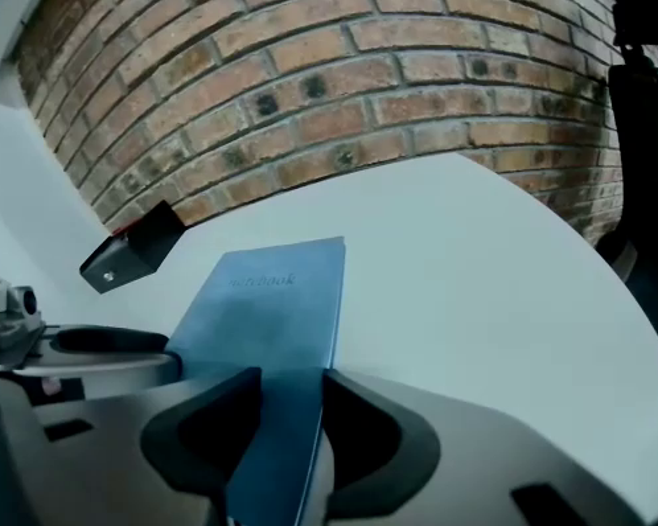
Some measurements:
- Please estimate how far the spot at (394, 230) lies from the spot at (284, 415). (in cm) Round it.
- 18 centimetres or so.
- Please estimate how far the spot at (274, 196) lies from the spot at (266, 204). (in cm) Round it.
- 3 centimetres or so.
- Please estimate how far the spot at (312, 337) lies from the spot at (422, 250). (in cm) Round it.
- 12 centimetres or so.
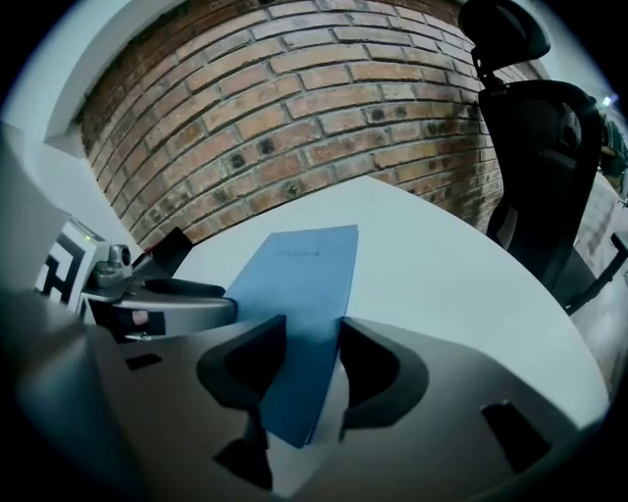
- Please estimate how far the spot at (324, 132) lies from the spot at (263, 234). (in cm) Round it.
- 27 centimetres or so.
- Please estimate how far the spot at (384, 151) lies from the spot at (301, 253). (in cm) Round it.
- 38 centimetres or so.
- Please estimate how far the spot at (387, 154) lies from the spot at (290, 269). (in cm) Round it.
- 41 centimetres or so.
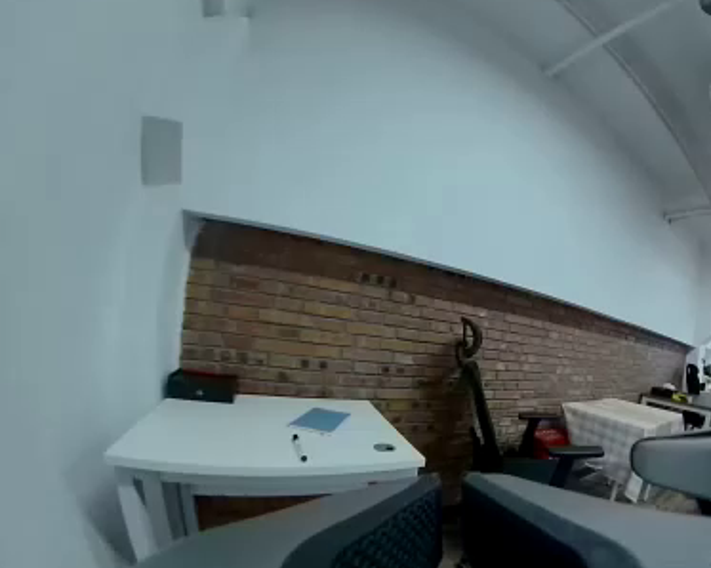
- Please estimate how far the spot at (597, 96) lies from the spot at (332, 298). (in cm) Round it.
- 254 centimetres or so.
- Please estimate how far the spot at (610, 187) lies from the spot at (546, 168). (in cm) Round it.
- 85 centimetres or so.
- Please estimate how far the spot at (288, 469) lies from the spot at (448, 321). (in cm) Round it.
- 105 centimetres or so.
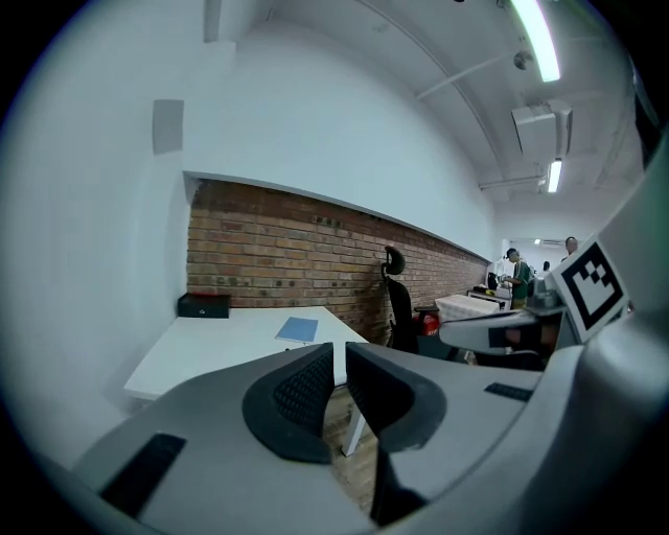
- Please estimate how far the spot at (272, 270) lies from the spot at (257, 275). (in cm) Round it.
- 9 centimetres or so.
- Please estimate how far the spot at (454, 273) lies from the spot at (390, 224). (in cm) Round it.
- 154 centimetres or so.
- Please estimate how far the spot at (456, 198) lies from the spot at (279, 236). (in cm) Round it.
- 213 centimetres or so.
